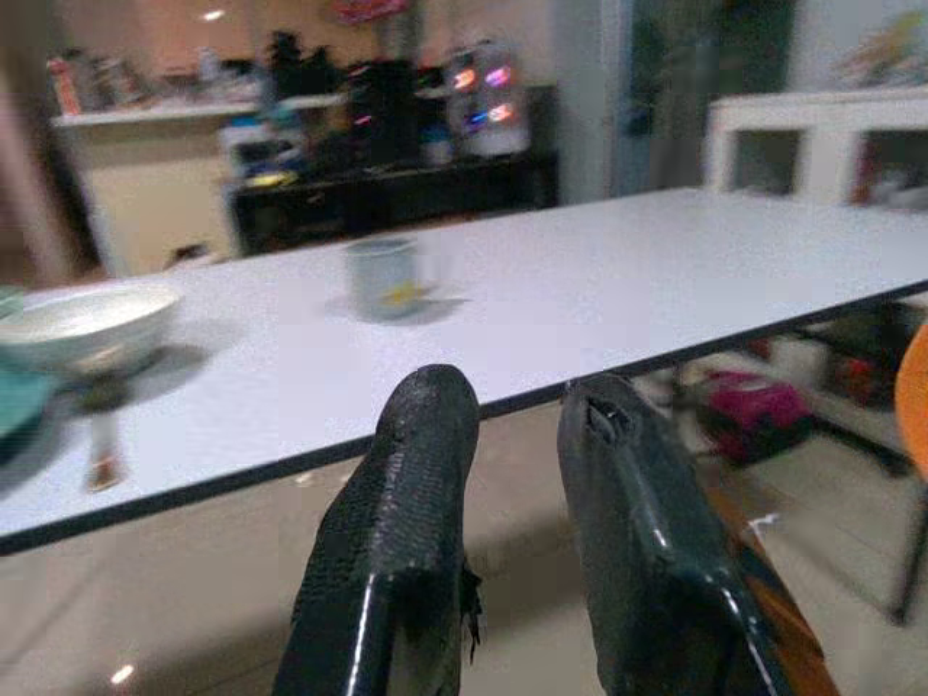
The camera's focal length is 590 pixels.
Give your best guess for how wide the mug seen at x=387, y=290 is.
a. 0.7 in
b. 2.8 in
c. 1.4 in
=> b
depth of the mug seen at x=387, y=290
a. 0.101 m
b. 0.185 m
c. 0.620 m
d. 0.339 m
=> c
